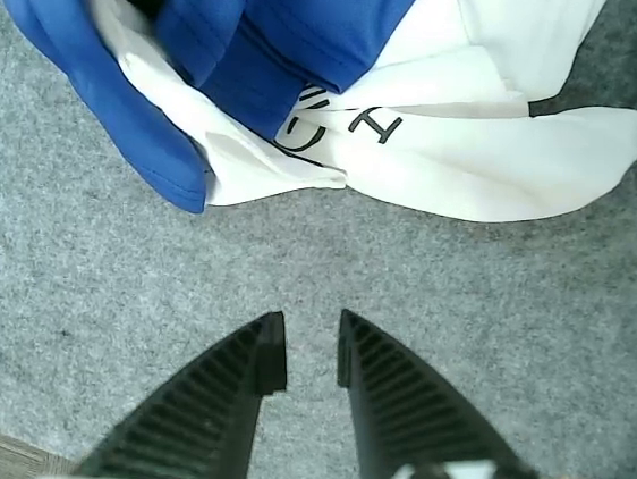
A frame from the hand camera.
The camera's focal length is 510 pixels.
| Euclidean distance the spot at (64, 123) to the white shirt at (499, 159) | 21.5 centimeters |
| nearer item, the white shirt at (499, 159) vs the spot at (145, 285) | the white shirt at (499, 159) |
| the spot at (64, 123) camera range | 26.6 centimeters |
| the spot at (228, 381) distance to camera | 10.3 centimeters |
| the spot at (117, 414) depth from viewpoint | 29.2 centimeters |
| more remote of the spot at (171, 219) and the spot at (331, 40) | the spot at (171, 219) |
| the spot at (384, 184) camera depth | 22.7 centimeters |
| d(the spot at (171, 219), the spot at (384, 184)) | 11.3 centimeters |
